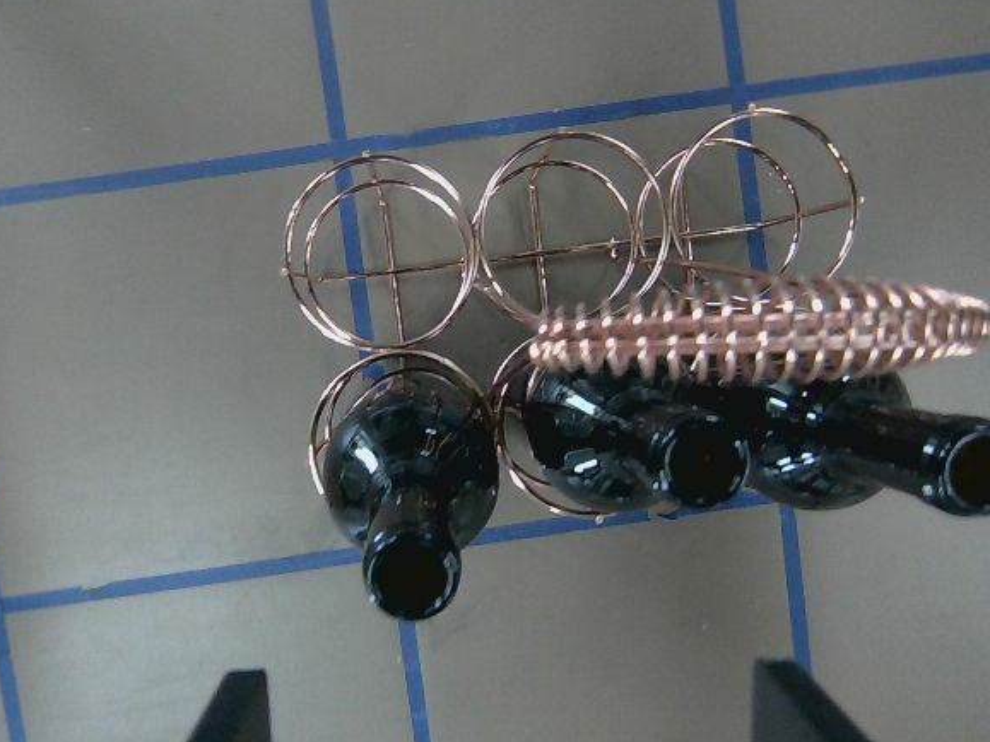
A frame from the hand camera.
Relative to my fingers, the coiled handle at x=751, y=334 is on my right.
